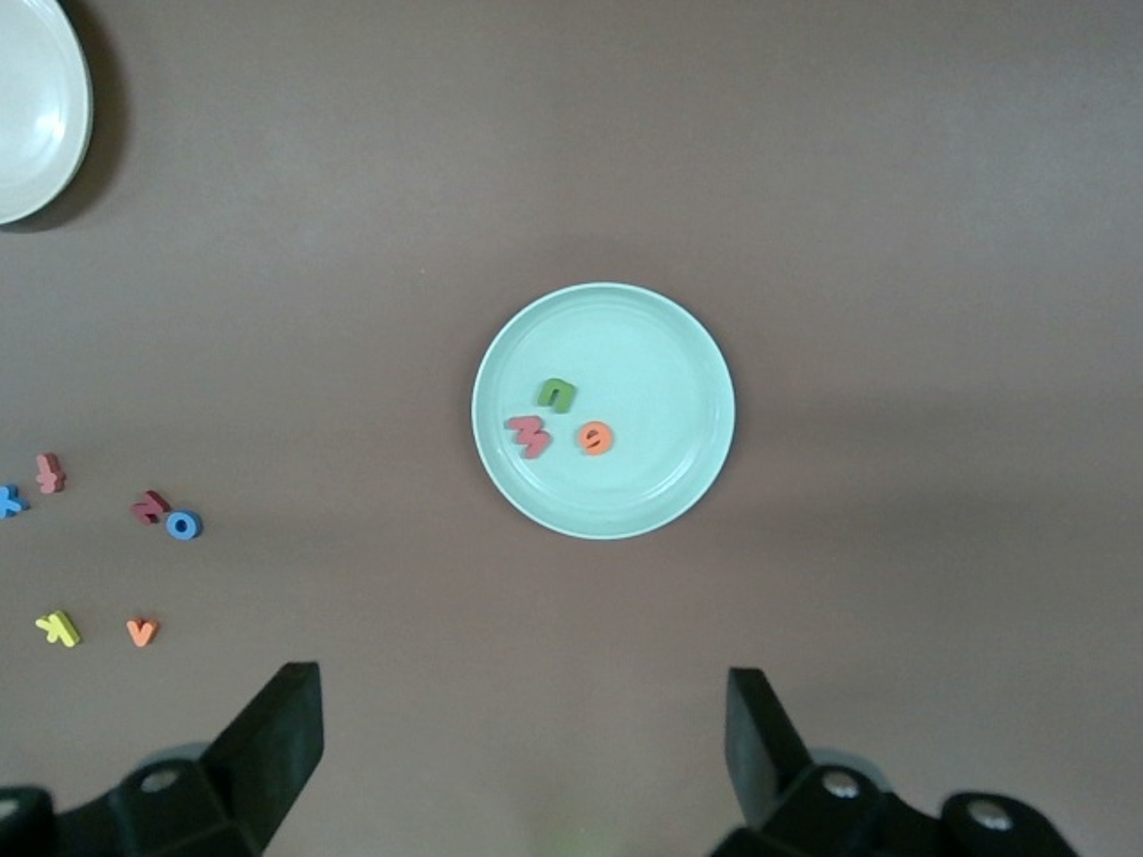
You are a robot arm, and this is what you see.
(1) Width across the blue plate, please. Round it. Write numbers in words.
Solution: twenty centimetres
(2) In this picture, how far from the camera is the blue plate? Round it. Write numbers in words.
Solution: fifty-three centimetres
